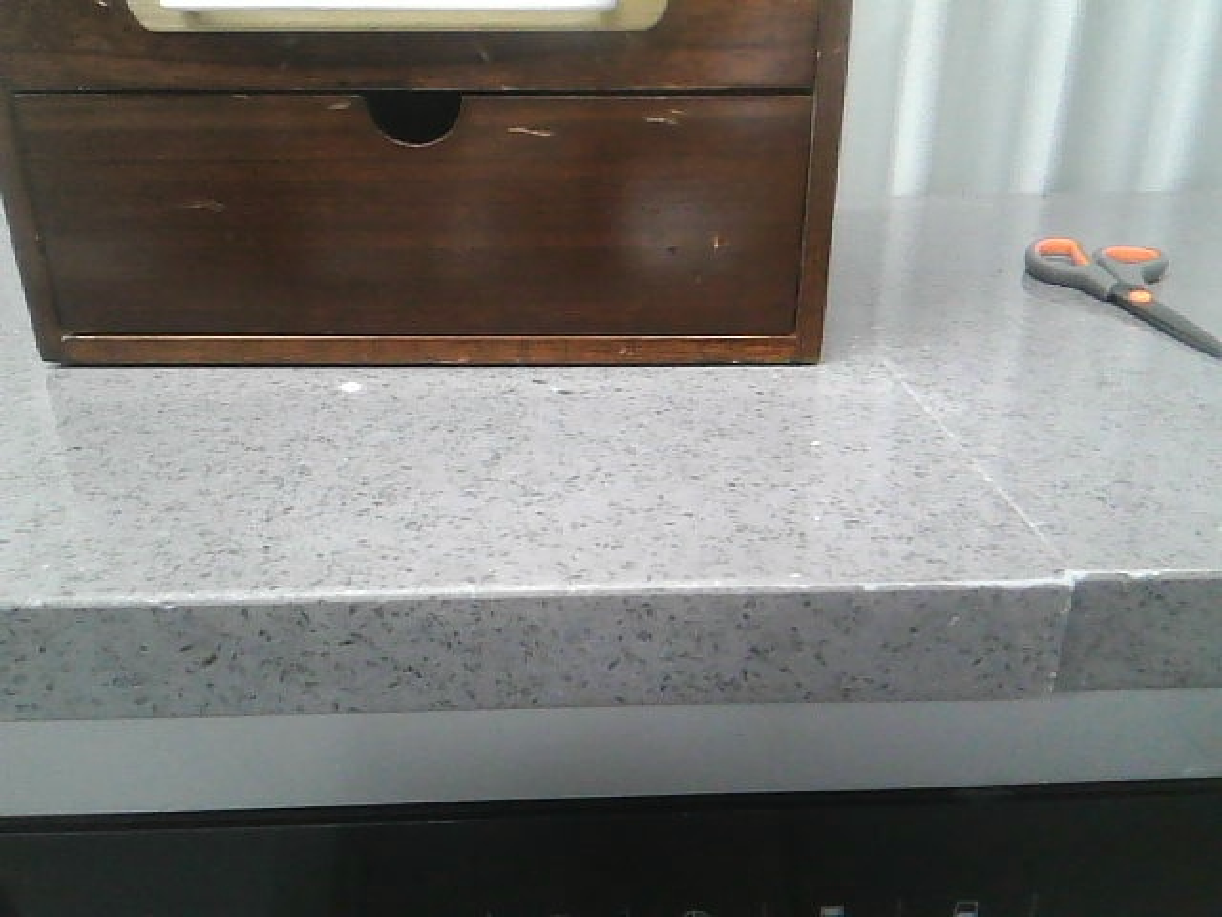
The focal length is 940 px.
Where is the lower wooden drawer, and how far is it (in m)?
(153, 216), 0.397 m
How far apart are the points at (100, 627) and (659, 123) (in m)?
0.272
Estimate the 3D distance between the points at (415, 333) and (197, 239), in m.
0.099
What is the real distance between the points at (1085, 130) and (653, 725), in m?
0.873
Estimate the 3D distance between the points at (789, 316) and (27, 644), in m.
0.304
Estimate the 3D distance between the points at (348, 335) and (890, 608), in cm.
26.4
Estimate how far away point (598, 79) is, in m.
0.374
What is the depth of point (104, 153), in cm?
38.7
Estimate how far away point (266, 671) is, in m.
0.262
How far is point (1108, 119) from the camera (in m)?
0.909
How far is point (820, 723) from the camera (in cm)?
30.0
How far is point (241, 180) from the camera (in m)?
0.392
